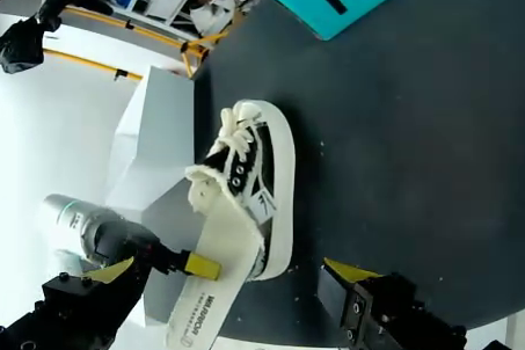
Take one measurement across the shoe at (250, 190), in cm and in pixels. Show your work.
True size: about 13.9 cm
Edge pixels: (189, 190), (292, 190)
Apparent size = 292 - 189 = 103 px
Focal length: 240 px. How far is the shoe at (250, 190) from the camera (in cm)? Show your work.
Depth = focal length * true size / apparent size = 240 * 13.9 / 103 = 32.4 cm
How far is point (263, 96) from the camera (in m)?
0.409
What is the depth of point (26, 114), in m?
1.306
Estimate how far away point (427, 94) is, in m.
0.184
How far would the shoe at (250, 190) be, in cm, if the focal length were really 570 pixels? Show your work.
Depth = focal length * true size / apparent size = 570 * 13.9 / 103 = 76.9 cm
